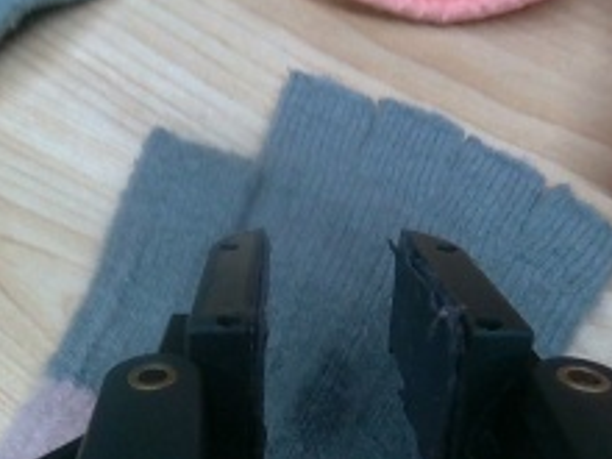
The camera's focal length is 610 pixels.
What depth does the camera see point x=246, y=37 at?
180mm
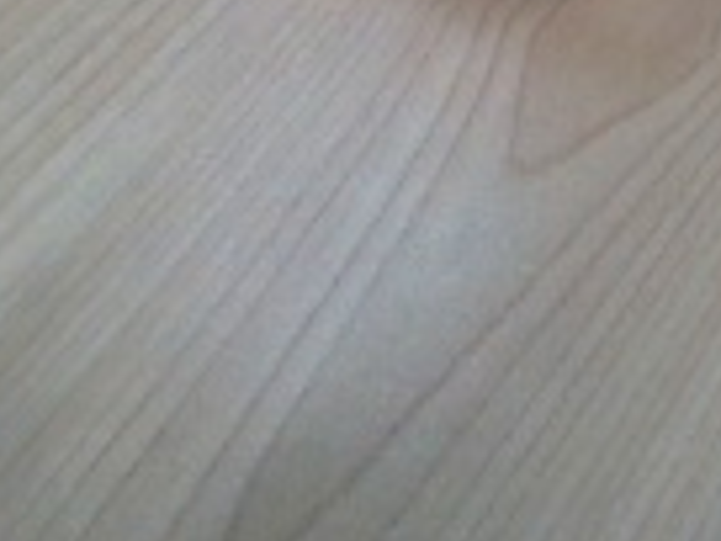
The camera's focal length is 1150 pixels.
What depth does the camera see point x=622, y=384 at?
129mm
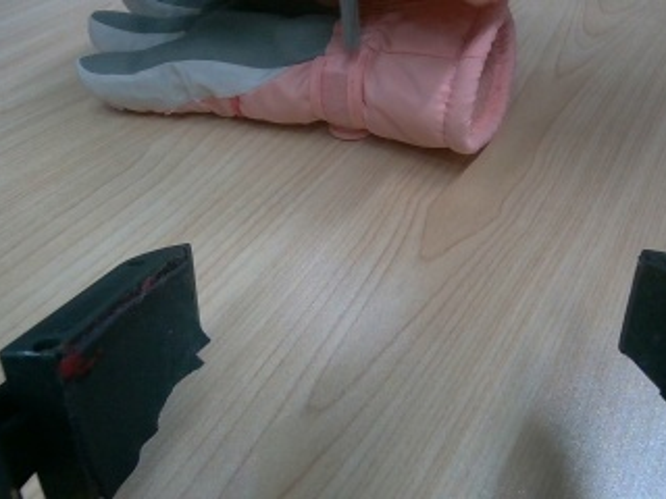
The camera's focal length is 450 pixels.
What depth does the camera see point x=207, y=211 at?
172mm
